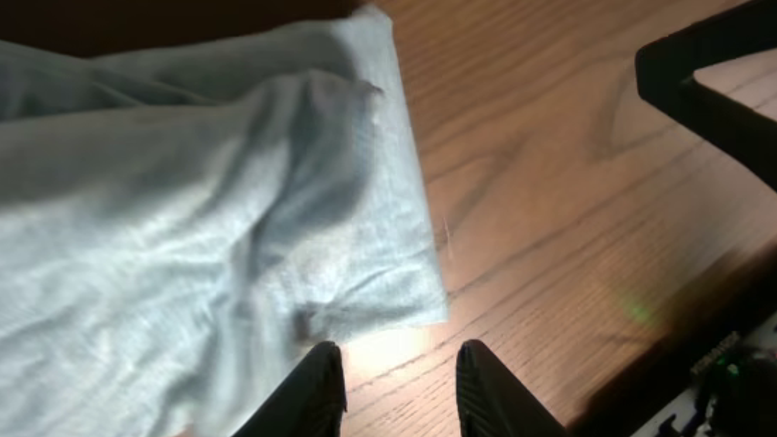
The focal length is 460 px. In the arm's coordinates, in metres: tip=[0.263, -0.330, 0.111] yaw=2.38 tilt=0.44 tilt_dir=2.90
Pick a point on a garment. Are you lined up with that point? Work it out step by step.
Garment: pixel (188, 228)
Going straight down, the gripper lands at: (310, 234)
Offset right in the picture ≈ -0.043 m
Offset up in the picture ≈ 0.007 m
Picture right, in the arm's axes = (cos(yaw), sin(yaw)) = (cos(2.38), sin(2.38)) = (-0.724, 0.690)
Picture up, in the arm's axes = (-sin(yaw), cos(yaw)) = (-0.690, -0.724)
Move = offset right × picture right + offset up × picture up = -0.043 × (-0.724, 0.690) + 0.007 × (-0.690, -0.724) = (0.026, -0.035) m
New position = tip + move = (0.263, -0.330) + (0.026, -0.035) = (0.289, -0.365) m
Distance to move = √(0.026² + (-0.035)²) = 0.044 m
Lined up (within 0.02 m)? 0.044 ≥ 0.02, so no
